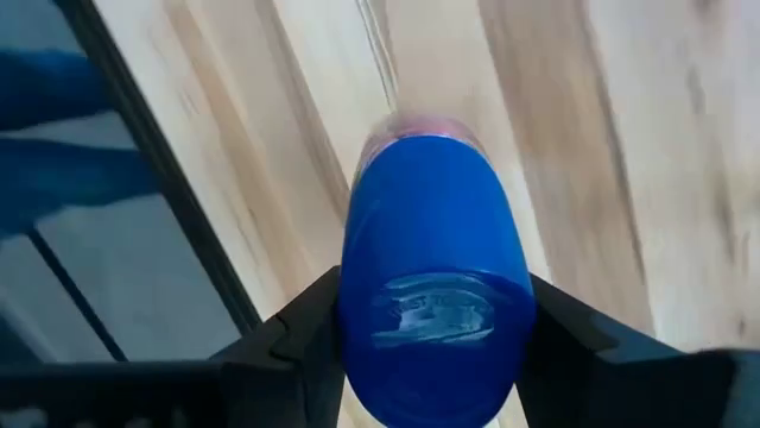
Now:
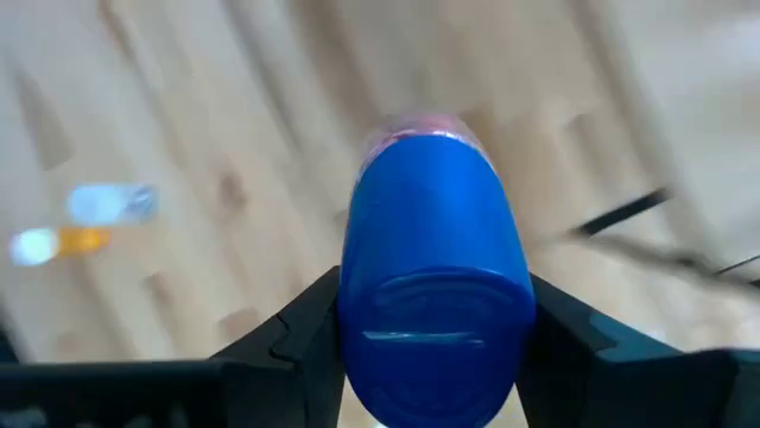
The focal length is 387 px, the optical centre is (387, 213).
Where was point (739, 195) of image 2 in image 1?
out of view
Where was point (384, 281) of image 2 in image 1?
on the gripper
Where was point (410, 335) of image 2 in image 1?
moved
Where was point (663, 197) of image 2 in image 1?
out of view
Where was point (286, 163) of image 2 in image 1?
out of view
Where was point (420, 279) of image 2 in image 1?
moved
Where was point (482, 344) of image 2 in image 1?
on the gripper
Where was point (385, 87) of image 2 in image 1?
out of view
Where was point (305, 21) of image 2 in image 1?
out of view
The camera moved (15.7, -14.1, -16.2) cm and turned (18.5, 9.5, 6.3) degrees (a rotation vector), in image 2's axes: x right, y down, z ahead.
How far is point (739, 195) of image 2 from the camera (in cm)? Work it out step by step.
In image 1: out of view, so can't triangulate
Depth by eye ≈ 33.2 cm
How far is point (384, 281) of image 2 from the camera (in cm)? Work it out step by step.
In image 1: it moves with the camera, so can't triangulate
Depth by eye ≈ 7.2 cm
